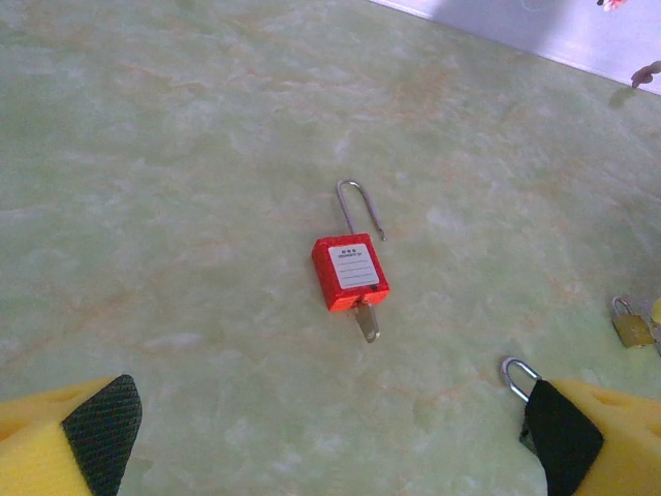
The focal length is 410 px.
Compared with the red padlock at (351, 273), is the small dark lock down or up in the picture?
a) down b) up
a
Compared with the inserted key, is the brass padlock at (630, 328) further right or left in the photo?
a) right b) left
a
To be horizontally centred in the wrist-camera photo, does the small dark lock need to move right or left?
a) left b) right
a
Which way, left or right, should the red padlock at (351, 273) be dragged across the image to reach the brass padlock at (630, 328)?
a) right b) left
a
